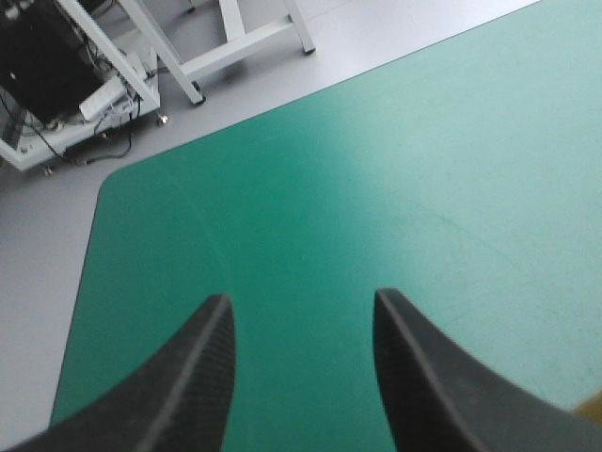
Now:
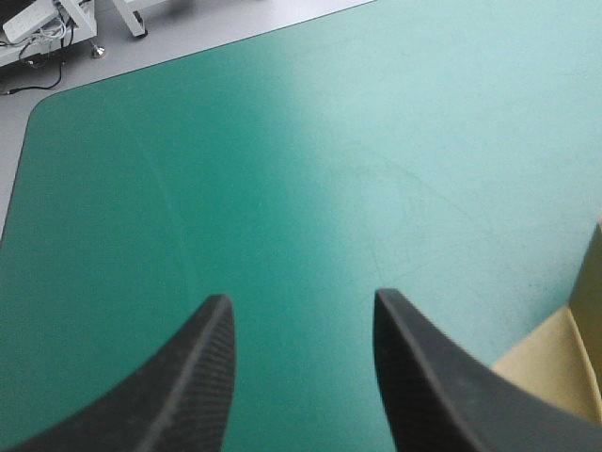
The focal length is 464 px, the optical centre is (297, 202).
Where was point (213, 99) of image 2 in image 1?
[260, 161]
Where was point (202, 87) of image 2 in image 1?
[250, 151]
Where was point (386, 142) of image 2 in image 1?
[423, 191]
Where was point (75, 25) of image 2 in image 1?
[141, 99]
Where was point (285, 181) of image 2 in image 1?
[328, 234]
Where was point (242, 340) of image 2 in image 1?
[292, 392]
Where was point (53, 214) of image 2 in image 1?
[122, 275]
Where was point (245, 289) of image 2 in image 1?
[294, 341]
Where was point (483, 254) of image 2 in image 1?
[528, 299]
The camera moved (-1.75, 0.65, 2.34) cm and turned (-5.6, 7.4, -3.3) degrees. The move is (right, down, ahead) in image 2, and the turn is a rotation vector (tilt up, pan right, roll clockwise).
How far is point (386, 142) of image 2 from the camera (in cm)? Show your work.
Same point in image 1: (423, 191)
Lens distortion: small
Without the rotation = (423, 191) rotated by (5.6, -7.4, 3.3) degrees = (363, 152)
Shift in x = 363 − 386 = -23 px
Pixels from centre = 363 − 297 = 66 px
Depth = (focal length × move right − pixels from centre × move ahead) / shift = (464 × (-1.75) − 66 × 2.34) / (-23) = (-812 − 154.44) / (-23) = -966.44 / (-23) = 42.0 cm
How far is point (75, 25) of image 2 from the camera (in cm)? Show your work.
Same point in image 1: (141, 99)
Lens distortion: small
Without the rotation = (141, 99) rotated by (5.6, -7.4, 3.3) degrees = (73, 32)
Shift in y = 32 − 25 = 7 px, too small to triangulate
Estimated depth ≈ 130.1 cm
